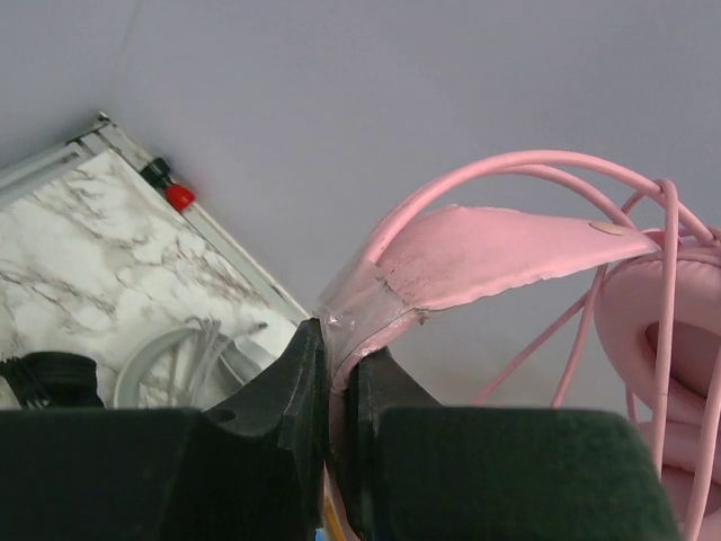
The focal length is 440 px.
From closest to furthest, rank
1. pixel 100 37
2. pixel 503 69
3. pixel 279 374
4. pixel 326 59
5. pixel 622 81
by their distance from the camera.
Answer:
pixel 279 374 → pixel 622 81 → pixel 503 69 → pixel 326 59 → pixel 100 37

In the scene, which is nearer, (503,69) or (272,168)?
(503,69)

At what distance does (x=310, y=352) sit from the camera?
4.31 inches

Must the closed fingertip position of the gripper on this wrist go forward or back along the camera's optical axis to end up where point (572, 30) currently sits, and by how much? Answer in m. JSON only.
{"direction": "forward", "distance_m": 0.185}

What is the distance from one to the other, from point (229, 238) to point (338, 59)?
34.8cm

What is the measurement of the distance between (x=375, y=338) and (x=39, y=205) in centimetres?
57.8

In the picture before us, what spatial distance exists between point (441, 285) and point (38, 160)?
2.073 feet

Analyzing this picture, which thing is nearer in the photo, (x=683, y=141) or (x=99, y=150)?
(x=683, y=141)

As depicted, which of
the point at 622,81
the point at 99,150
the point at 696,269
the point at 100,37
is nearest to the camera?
the point at 696,269

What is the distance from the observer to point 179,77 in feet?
1.741

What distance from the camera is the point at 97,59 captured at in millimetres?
515

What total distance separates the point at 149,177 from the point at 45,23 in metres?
0.232

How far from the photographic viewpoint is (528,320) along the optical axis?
0.532 meters

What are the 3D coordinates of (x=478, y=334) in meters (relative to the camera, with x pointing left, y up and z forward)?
(-0.151, -0.077, 0.583)

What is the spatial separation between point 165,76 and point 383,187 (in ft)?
1.007

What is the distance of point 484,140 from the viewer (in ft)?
1.370

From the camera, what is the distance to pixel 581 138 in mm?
379

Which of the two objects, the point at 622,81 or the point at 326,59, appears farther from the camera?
the point at 326,59

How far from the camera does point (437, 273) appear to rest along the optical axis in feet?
0.394

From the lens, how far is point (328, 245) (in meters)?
0.604

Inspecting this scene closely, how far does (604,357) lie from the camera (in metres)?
0.519

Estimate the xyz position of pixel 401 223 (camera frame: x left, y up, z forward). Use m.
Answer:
(-0.011, 0.016, 0.136)

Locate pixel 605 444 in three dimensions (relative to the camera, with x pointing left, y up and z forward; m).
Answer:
(-0.018, -0.012, 0.032)

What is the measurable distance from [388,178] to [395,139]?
1.94 inches

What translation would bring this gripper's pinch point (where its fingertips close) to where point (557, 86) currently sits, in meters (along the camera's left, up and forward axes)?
(-0.167, 0.176, 0.214)

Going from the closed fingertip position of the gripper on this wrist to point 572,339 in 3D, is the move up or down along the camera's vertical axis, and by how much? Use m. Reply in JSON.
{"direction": "down", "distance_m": 0.056}

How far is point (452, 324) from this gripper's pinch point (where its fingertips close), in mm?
463
